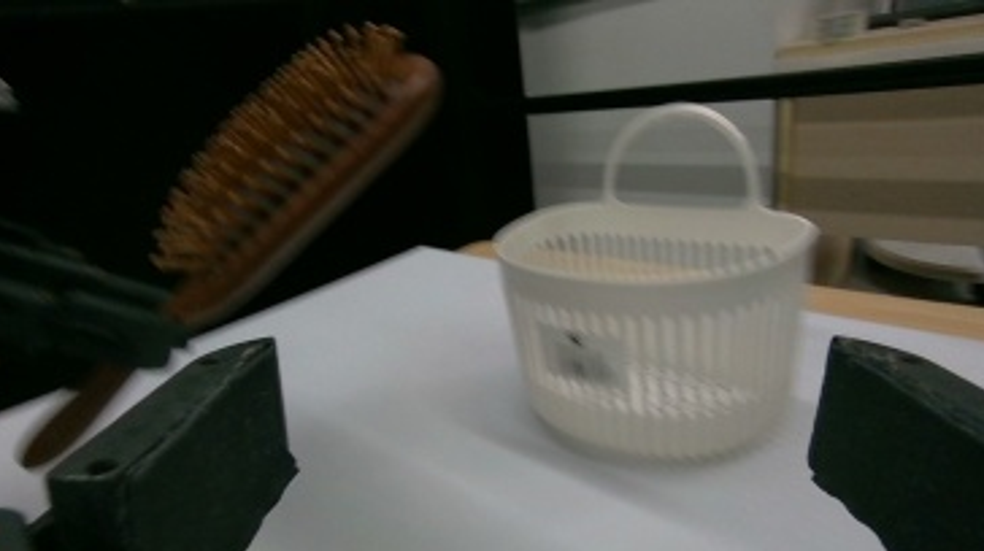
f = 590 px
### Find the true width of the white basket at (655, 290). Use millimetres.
161 mm

